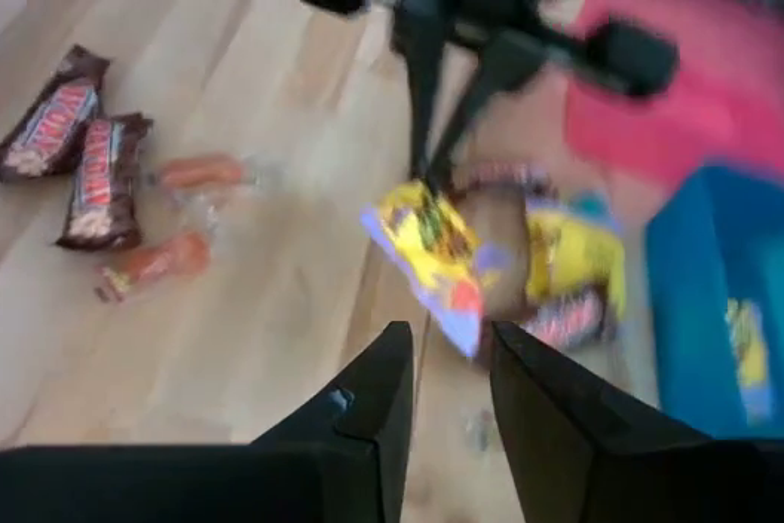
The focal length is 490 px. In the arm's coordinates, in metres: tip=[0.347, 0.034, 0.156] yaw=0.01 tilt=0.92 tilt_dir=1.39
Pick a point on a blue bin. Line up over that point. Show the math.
Blue bin: pixel (756, 242)
Spot straight below the gripper: (358, 461)
Gap right in the picture ~ 0.300 m
Gap up in the picture ~ 0.170 m
Picture right, in the arm's axes = (cos(yaw), sin(yaw)) = (cos(0.01), sin(0.01)) = (1.000, 0.010)
Picture up, in the arm's axes = (-sin(yaw), cos(yaw)) = (-0.010, 1.000)
Move = gap right * picture right + gap up * picture up = 0.300 * (1.000, 0.010) + 0.170 * (-0.010, 1.000) = (0.298, 0.173) m
New position = tip + move = (0.347, 0.034) + (0.298, 0.173) = (0.645, 0.207) m
Length of the move = sqrt(0.298**2 + 0.173**2) = 0.345 m
Lined up before moving (within 0.02 m)? 0.345 >= 0.02, so no
